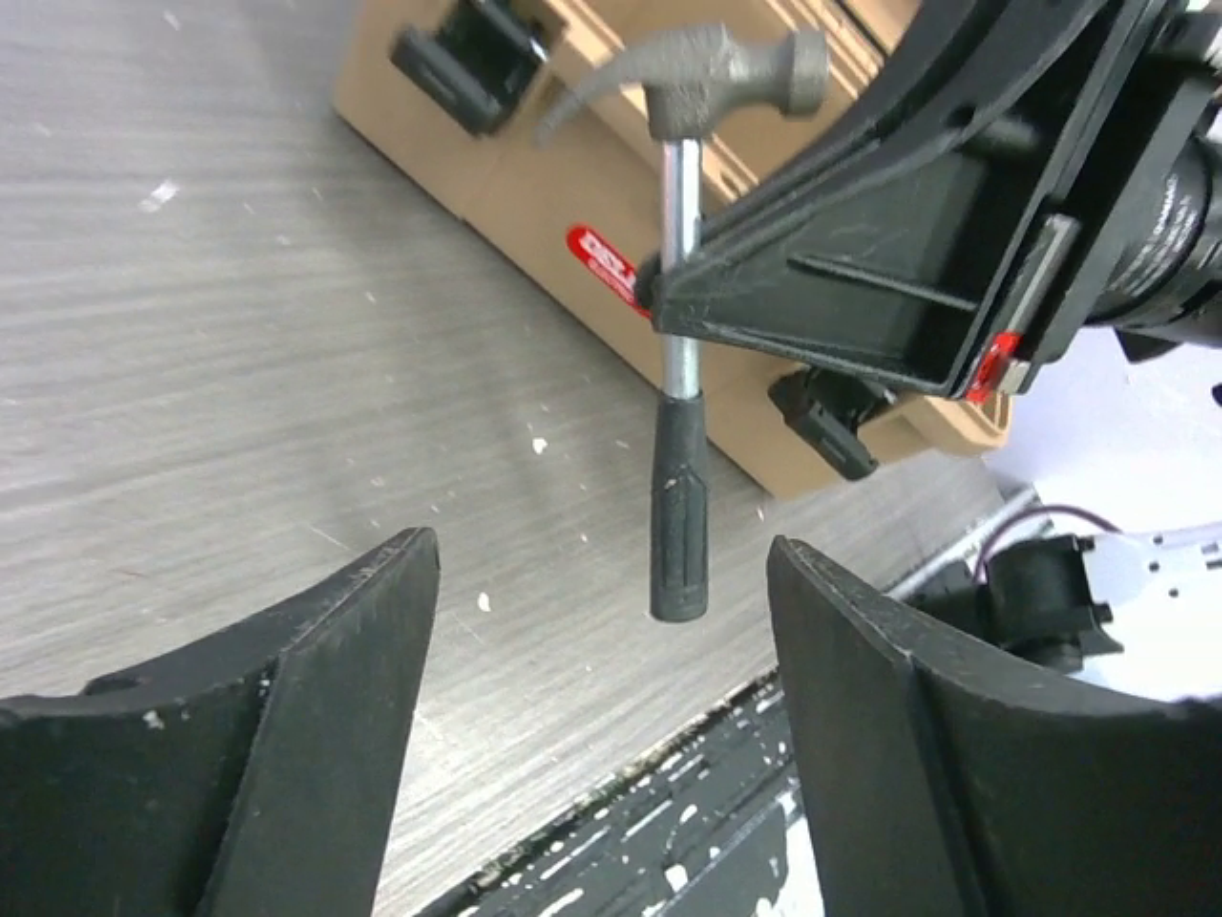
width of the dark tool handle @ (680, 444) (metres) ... 0.016
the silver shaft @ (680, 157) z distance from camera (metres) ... 0.167
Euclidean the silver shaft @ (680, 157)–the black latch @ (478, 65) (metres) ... 0.229
